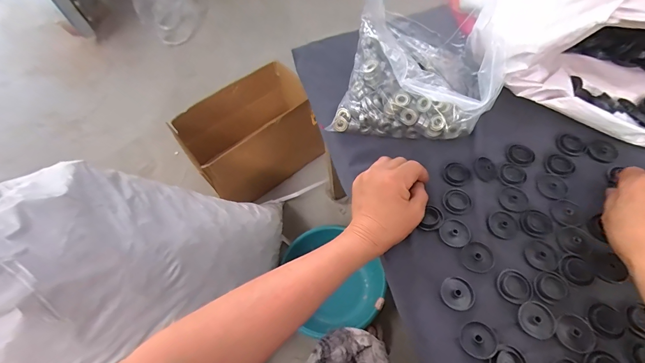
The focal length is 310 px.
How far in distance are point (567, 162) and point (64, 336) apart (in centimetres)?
68.1

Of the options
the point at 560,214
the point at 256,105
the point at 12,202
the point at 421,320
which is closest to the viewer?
the point at 421,320

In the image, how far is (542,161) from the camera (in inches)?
15.71

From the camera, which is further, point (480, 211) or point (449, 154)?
point (449, 154)

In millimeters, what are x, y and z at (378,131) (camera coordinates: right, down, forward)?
(79, -70, 438)

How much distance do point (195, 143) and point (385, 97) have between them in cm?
76.5

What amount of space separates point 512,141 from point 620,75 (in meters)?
0.207

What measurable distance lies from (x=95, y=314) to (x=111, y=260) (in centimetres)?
7.2

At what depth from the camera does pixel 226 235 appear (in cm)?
62.9

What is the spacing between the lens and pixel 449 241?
14.09 inches

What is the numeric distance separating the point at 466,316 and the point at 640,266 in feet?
0.496

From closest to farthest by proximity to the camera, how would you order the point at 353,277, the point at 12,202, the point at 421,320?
the point at 421,320 → the point at 12,202 → the point at 353,277

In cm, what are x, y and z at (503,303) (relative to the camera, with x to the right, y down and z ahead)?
(18.5, 12.5, 32.1)

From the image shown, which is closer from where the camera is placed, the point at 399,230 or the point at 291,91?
the point at 399,230

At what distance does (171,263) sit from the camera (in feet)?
1.673

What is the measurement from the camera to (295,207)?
947 millimetres

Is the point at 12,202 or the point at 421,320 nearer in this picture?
the point at 421,320

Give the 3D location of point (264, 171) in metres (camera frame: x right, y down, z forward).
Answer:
(-0.169, -0.031, 0.916)

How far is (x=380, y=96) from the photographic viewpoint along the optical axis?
41.9 centimetres

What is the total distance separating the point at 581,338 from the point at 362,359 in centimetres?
22.1

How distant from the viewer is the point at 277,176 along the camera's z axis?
0.957m

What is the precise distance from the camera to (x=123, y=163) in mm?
960

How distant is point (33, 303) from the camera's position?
1.250 feet
